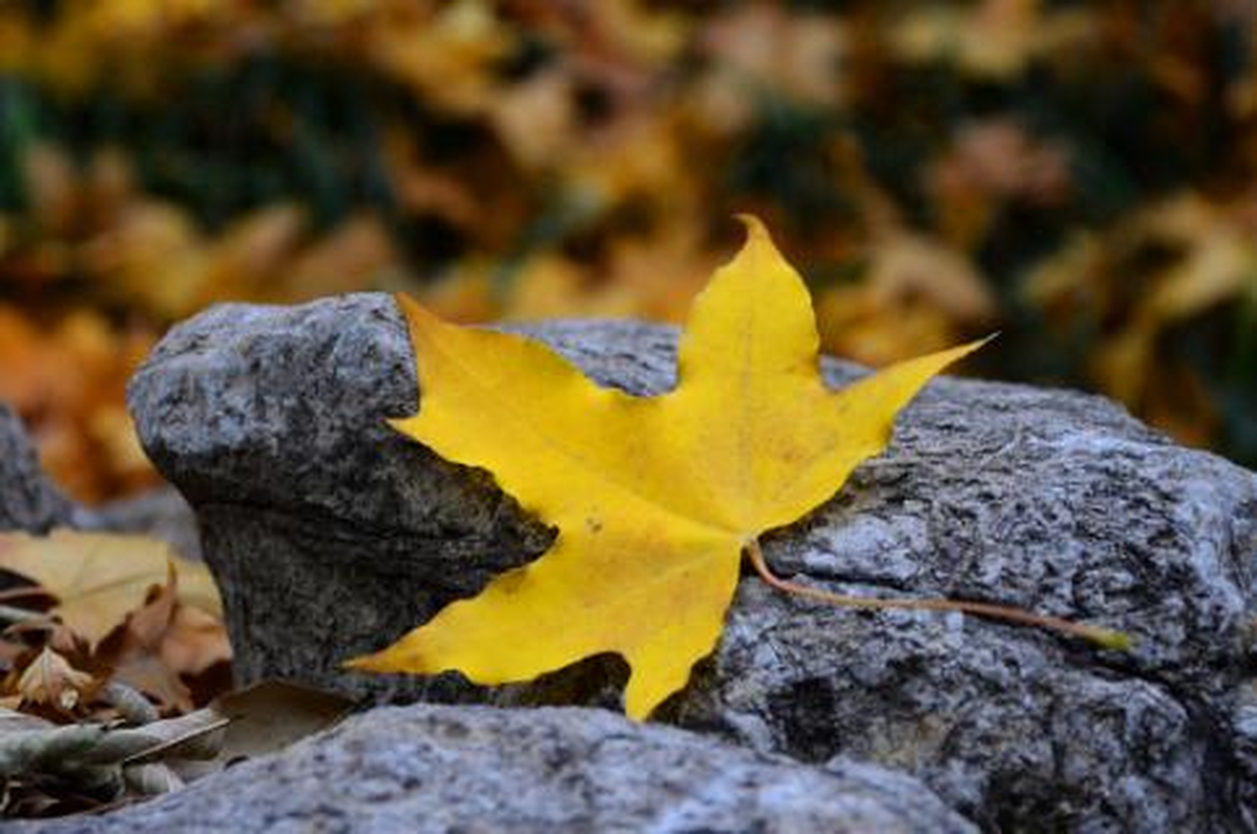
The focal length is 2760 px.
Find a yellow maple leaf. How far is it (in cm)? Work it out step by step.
Pixel: (642, 475)
Opposite edges: (350, 663), (976, 345)
Size in pixels = √((976 − 350)² + (663 − 345)²) = 702 px
Actual size ≈ 12.7 cm
Distance from the camera = focal length × actual size ÷ size in pixels = 2760 × 12.7 ÷ 702 = 49.9 cm
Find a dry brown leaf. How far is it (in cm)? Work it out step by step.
Pixel: (56, 684)
Opposite edges: (19, 678), (97, 689)
Size in pixels = √((97 − 19)² + (689 − 678)²) = 79 px
Actual size ≈ 1.6 cm
Distance from the camera = focal length × actual size ÷ size in pixels = 2760 × 1.6 ÷ 79 = 55.9 cm
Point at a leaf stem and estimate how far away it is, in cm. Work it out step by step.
Pixel: (940, 605)
Opposite edges: (757, 572), (1130, 639)
Size in pixels = √((1130 − 757)² + (639 − 572)²) = 379 px
Actual size ≈ 6.3 cm
Distance from the camera = focal length × actual size ÷ size in pixels = 2760 × 6.3 ÷ 379 = 45.9 cm
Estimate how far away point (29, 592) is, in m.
0.636
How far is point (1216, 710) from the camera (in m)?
0.482
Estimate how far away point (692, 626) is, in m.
0.482
